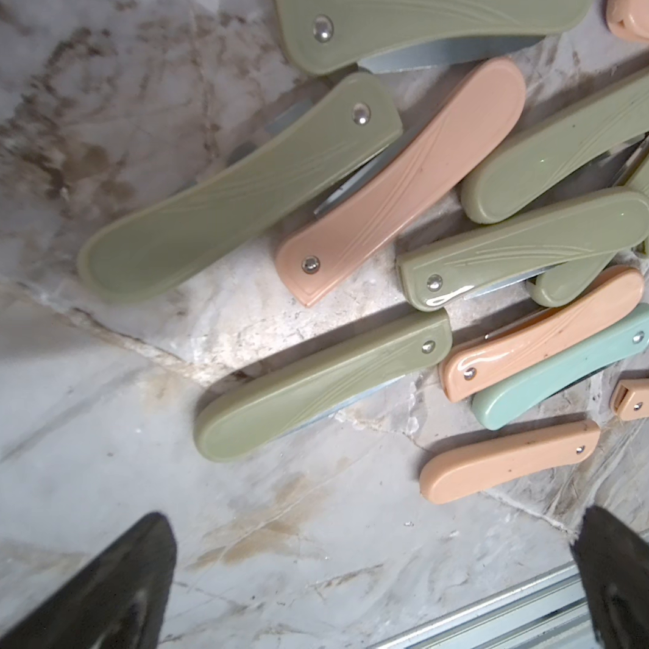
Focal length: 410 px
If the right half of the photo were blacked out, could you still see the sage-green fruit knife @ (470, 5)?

No

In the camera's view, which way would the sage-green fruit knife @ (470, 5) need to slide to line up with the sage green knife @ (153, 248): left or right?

Left

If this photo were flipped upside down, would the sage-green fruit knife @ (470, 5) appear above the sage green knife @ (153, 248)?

No

